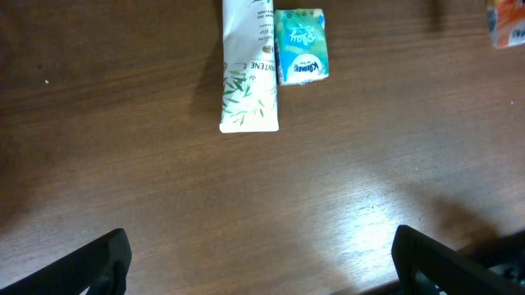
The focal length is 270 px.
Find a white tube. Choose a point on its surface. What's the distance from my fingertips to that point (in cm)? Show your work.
Where the fingertips would meet: pixel (260, 242), depth ≈ 9.5 cm
White tube: pixel (250, 80), depth ≈ 26.2 cm
Ahead = object depth - fingertip depth = 26.2 - 9.5 = 16.7 cm
Right of the fingertips ≈ -1.2 cm
Down from the fingertips ≈ -10.0 cm
Straight-line distance = sqrt(ahead^2 + right^2 + down^2) = sqrt(16.7^2 + (-1.2)^2 + (-10.0)^2) = 19.5 cm
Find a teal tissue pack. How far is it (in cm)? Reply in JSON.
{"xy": [301, 50], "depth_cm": 28.1}
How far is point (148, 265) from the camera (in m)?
0.30
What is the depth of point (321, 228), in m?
0.34
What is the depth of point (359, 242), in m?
0.36
